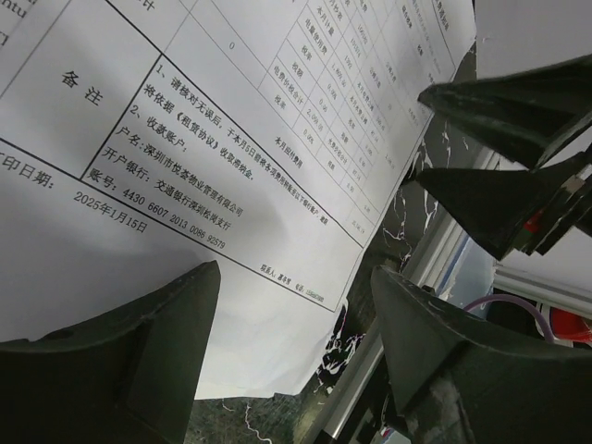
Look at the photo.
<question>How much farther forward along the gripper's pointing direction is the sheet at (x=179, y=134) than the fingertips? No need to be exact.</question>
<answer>About 2 cm</answer>
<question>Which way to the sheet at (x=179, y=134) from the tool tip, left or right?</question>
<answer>Left</answer>
